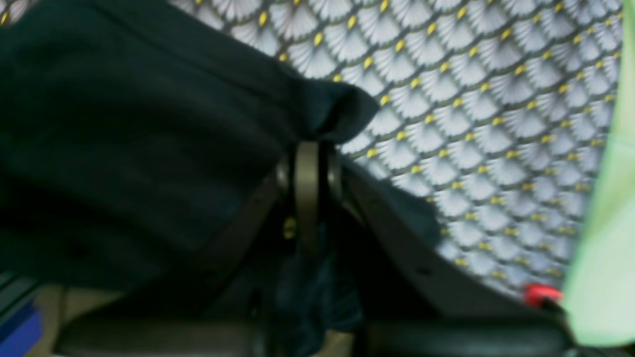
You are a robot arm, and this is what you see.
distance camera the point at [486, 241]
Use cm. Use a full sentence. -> In camera coordinates, the point at [486, 241] has a depth of 23.6 cm.
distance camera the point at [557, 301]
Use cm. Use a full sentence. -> In camera coordinates, the point at [557, 301] has a depth of 26.6 cm.
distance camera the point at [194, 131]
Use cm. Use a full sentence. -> In camera coordinates, the point at [194, 131] has a depth of 16.4 cm.
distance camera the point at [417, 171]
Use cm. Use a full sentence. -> In camera coordinates, the point at [417, 171] has a depth of 21.1 cm.
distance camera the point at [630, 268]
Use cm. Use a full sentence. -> In camera coordinates, the point at [630, 268] has a depth of 27.9 cm.
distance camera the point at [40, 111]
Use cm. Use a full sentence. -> In camera coordinates, the point at [40, 111] has a depth of 14.9 cm.
